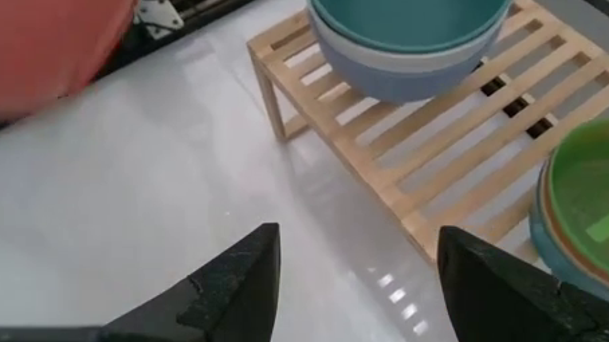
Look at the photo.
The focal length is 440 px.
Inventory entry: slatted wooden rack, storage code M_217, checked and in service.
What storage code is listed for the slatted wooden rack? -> The storage code listed is M_217.
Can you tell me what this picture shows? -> It shows a pale surface with a slatted wooden rack holding bowl-like dishes, seen from above a dark two-fingered gripper.
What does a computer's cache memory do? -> It keeps frequently used data close to the processor so it can be reached faster.
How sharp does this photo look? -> It looks a bit soft and blurry, especially around the red object in the corner.
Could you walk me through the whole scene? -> A light wooden slatted rack stands on a whitish surface, with a teal and pale blue bowl-like stack at the top and a green and blue one at the right. A blurred red object fills the upper left corner. Two dark gripper fingers reach in from the bottom edge.
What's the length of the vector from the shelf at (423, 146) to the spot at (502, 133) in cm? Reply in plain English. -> The distance is about 6.7 cm.
